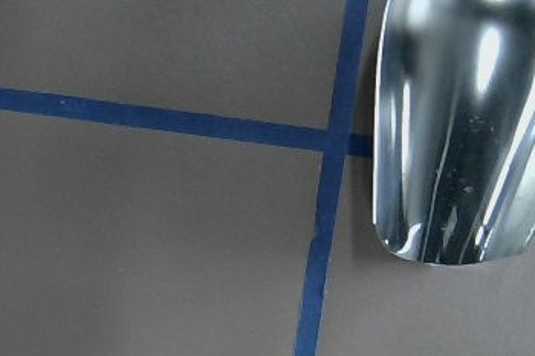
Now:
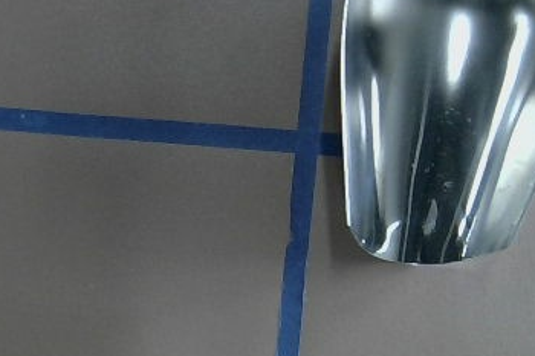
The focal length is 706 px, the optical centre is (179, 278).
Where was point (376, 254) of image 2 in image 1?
[397, 253]
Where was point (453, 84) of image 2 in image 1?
[480, 94]
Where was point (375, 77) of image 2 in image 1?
[407, 82]
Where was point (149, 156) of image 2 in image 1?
[182, 147]
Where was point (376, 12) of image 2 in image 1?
[412, 21]
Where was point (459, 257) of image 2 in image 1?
[476, 260]
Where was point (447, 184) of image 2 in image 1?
[467, 189]
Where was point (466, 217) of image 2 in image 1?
[486, 222]
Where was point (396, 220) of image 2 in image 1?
[418, 222]
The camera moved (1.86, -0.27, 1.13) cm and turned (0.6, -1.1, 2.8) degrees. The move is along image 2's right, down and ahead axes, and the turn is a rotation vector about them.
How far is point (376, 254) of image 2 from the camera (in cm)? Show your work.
In image 1: (397, 253)
Lens distortion: small
With the camera's turn undone = (397, 253) rotated by (-0.6, 1.1, -2.8) degrees = (411, 249)
Shift in x = 411 − 376 = 35 px
Pixels from centre = 411 − 179 = 232 px
Depth = (focal length × move right − pixels from centre × move ahead) / shift = (706 × 1.86 − 232 × 1.13) / 35 = (1313.16 − 262.16) / 35 = 1051 / 35 = 30.0 cm
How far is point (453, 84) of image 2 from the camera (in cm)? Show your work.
In image 1: (480, 94)
Lens distortion: small
With the camera's turn undone = (480, 94) rotated by (-0.6, 1.1, -2.8) degrees = (486, 86)
Shift in x = 486 − 453 = 33 px
Pixels from centre = 486 − 179 = 307 px
Depth = (focal length × move right − pixels from centre × move ahead) / shift = (706 × 1.86 − 307 × 1.13) / 33 = (1313.16 − 346.91) / 33 = 966.25 / 33 = 29.3 cm
